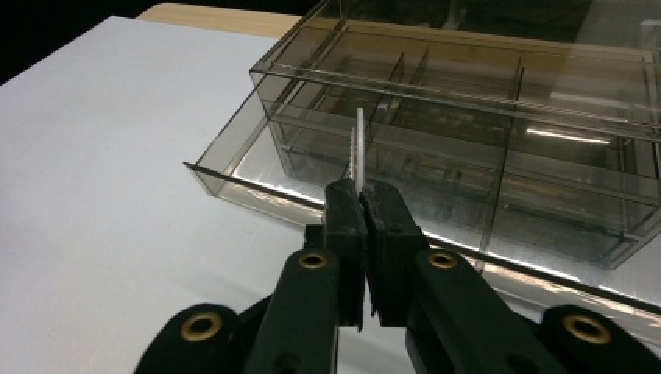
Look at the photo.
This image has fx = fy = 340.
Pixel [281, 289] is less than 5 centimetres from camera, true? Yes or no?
No
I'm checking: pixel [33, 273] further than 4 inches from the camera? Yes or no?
Yes
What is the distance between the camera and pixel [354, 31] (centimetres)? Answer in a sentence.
Pixel [354, 31] has a depth from the camera of 27.6 centimetres.
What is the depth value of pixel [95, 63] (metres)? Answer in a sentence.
Pixel [95, 63] has a depth from the camera of 0.458 metres.
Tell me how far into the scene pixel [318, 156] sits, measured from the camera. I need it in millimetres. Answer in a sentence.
The depth of pixel [318, 156] is 238 millimetres.
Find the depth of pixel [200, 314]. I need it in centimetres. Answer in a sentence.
From the viewpoint of this photo, pixel [200, 314] is 6.0 centimetres away.
